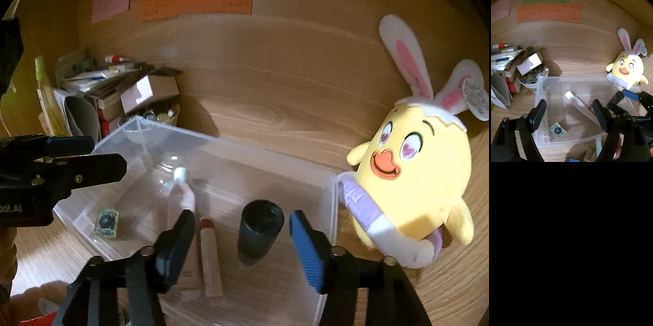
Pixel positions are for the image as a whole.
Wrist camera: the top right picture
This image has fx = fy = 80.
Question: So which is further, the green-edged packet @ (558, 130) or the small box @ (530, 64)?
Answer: small box

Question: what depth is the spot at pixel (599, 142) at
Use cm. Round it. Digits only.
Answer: 14

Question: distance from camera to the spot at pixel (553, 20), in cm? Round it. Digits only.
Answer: 17

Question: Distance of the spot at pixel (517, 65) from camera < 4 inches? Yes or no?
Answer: no

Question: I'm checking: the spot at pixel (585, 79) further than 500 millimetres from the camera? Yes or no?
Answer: no

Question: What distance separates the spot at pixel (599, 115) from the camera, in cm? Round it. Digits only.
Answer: 9

